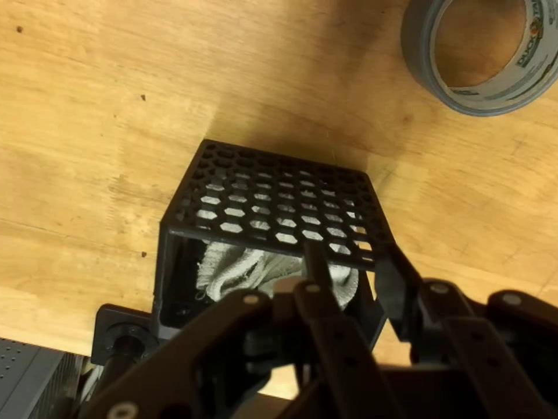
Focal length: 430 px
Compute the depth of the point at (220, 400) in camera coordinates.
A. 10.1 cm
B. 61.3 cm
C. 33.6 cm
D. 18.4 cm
A
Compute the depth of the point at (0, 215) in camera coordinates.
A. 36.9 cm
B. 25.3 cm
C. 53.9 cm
A
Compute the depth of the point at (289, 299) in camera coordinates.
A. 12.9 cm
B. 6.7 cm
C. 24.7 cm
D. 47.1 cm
A
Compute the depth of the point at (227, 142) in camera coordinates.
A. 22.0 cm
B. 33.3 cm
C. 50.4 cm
B
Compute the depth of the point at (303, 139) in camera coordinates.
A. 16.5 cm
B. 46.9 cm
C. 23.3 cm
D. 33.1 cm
D
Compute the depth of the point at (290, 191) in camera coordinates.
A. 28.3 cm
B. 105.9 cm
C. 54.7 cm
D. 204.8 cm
A
